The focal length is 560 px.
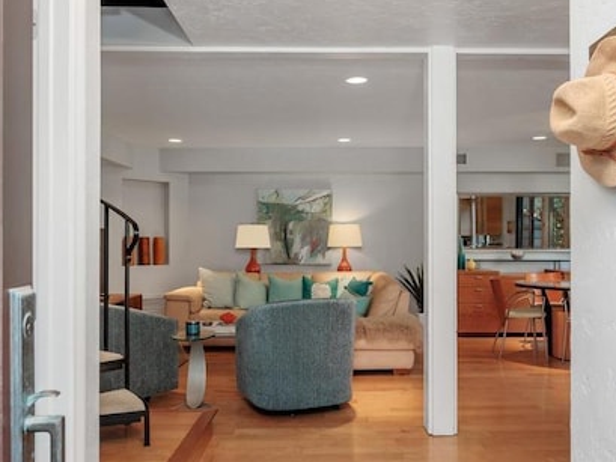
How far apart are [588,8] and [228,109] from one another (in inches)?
162

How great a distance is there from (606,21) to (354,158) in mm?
6033

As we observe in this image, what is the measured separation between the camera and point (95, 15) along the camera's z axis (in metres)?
1.81

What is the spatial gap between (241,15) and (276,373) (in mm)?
2301

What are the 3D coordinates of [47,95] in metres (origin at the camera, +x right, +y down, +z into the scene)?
(-0.73, -0.38, 1.63)

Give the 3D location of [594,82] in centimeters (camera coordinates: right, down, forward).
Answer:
(58, -30, 112)

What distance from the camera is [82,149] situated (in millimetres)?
1675

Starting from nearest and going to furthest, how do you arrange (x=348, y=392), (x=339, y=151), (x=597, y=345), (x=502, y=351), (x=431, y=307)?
(x=597, y=345)
(x=431, y=307)
(x=348, y=392)
(x=502, y=351)
(x=339, y=151)

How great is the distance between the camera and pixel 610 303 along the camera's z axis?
1.24m

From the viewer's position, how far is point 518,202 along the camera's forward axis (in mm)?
7562

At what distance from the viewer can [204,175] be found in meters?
7.72

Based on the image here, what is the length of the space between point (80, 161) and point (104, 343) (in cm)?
244

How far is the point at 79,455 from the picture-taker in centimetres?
165

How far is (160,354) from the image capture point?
13.6ft

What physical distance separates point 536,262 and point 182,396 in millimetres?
5177

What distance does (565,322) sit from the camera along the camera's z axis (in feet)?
18.7

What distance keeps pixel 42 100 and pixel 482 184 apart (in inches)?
260

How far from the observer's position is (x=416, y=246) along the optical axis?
7.57 meters

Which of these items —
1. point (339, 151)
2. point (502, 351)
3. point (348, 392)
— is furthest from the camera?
point (339, 151)

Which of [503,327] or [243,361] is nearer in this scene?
[243,361]

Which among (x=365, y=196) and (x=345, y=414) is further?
(x=365, y=196)

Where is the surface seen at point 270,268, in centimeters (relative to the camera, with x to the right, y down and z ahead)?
(-49, 51, 756)
